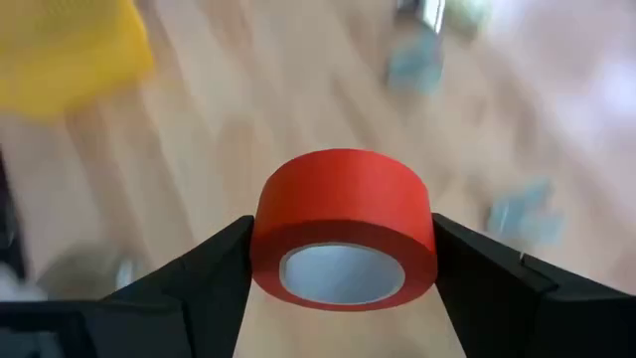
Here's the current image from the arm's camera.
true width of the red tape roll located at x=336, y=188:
1.9 inches
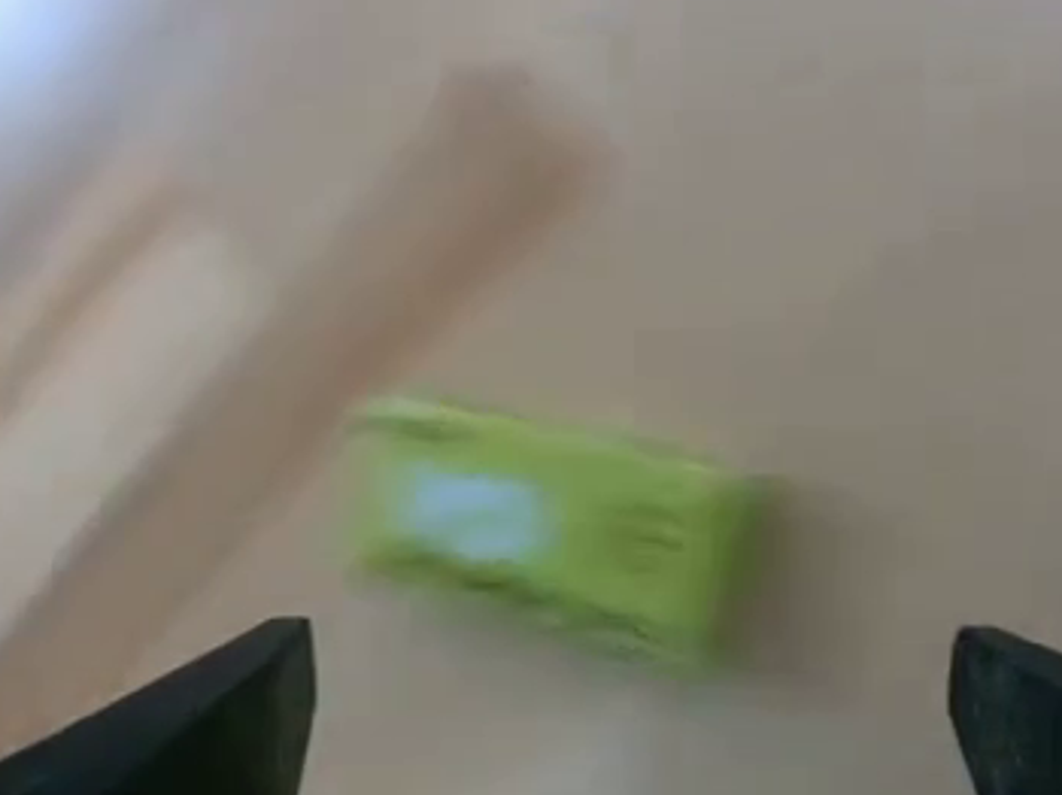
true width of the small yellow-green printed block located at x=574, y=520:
1.1 inches
